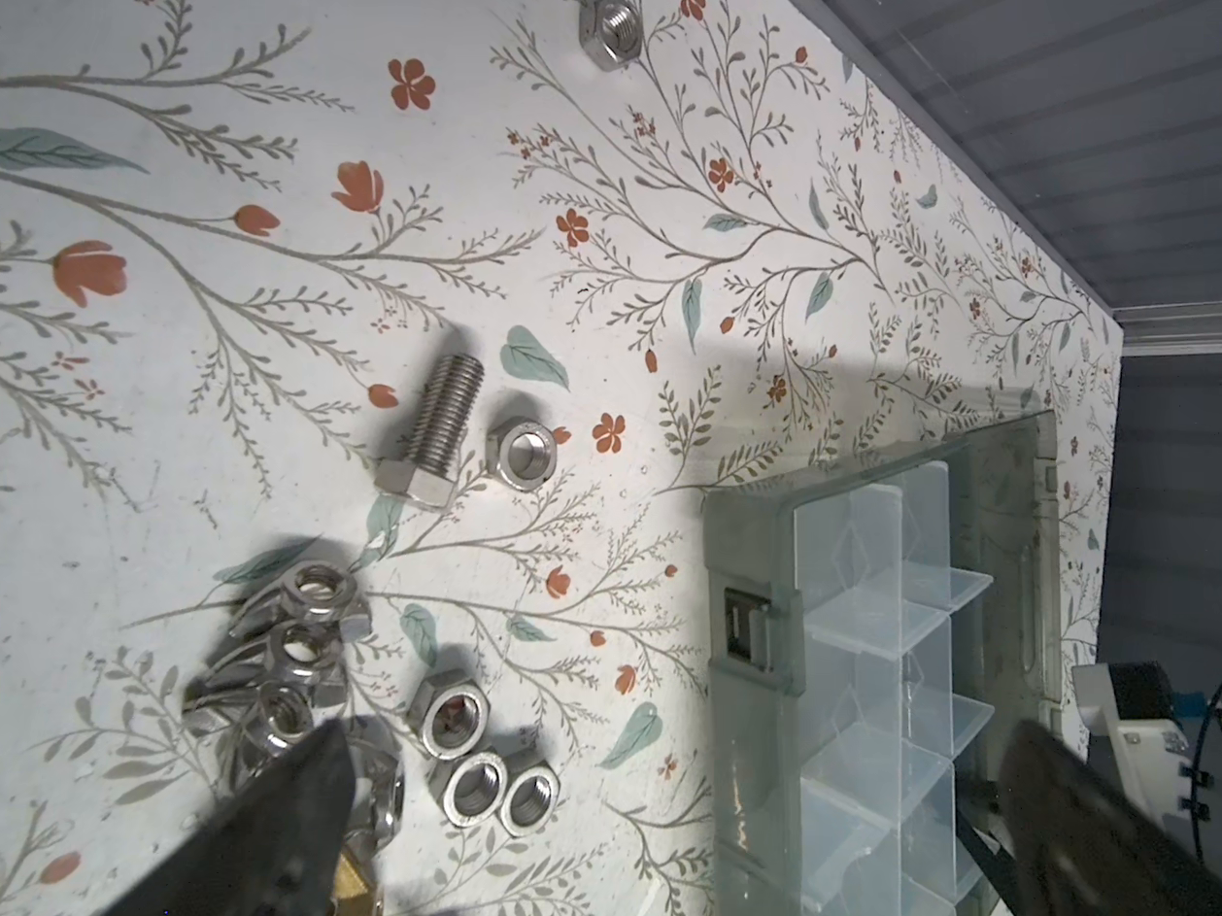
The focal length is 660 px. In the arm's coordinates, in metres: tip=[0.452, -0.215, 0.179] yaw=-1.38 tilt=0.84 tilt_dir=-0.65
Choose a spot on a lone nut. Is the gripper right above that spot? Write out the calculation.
Lone nut: pixel (610, 33)
Spot straight below the gripper: (359, 575)
Error right in the image ≈ 0.090 m
Error up in the image ≈ 0.197 m
Image right, in the arm's axes = (cos(yaw), sin(yaw)) = (cos(-1.38), sin(-1.38)) = (0.190, -0.982)
Image up, in the arm's axes = (-sin(yaw), cos(yaw)) = (0.982, 0.190)
Move = error right × image right + error up × image up = 0.090 × (0.190, -0.982) + 0.197 × (0.982, 0.190) = (0.211, -0.051) m
Goal = tip + move = (0.452, -0.215) + (0.211, -0.051) = (0.663, -0.266) m
Distance to move = √(0.211² + (-0.051)²) = 0.217 m
Lined up (within 0.02 m)? 0.217 ≥ 0.02, so no
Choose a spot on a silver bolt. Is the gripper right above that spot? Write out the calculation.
Silver bolt: pixel (433, 433)
Spot straight below the gripper: (359, 575)
Error right in the image ≈ 0.018 m
Error up in the image ≈ 0.043 m
Image right, in the arm's axes = (cos(yaw), sin(yaw)) = (cos(-1.38), sin(-1.38)) = (0.190, -0.982)
Image up, in the arm's axes = (-sin(yaw), cos(yaw)) = (0.982, 0.190)
Move = error right × image right + error up × image up = 0.018 × (0.190, -0.982) + 0.043 × (0.982, 0.190) = (0.046, -0.010) m
Goal = tip + move = (0.452, -0.215) + (0.046, -0.010) = (0.498, -0.225) m
Distance to move = √(0.046² + (-0.010)²) = 0.047 m
Lined up (within 0.02 m)? 0.047 ≥ 0.02, so no
